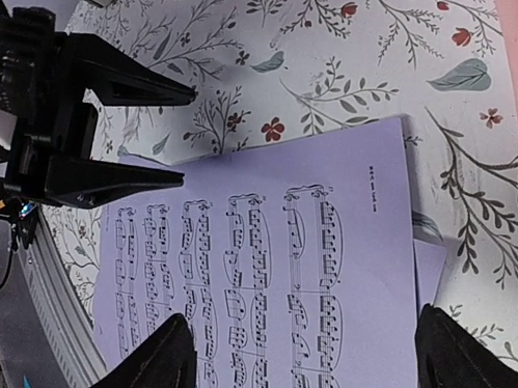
Compared with the jaws, the tripod leg is off to the right.
Looking through the wrist camera, the vertical separation between the gripper's forward line and the tripod leg is 7.6 centimetres up.
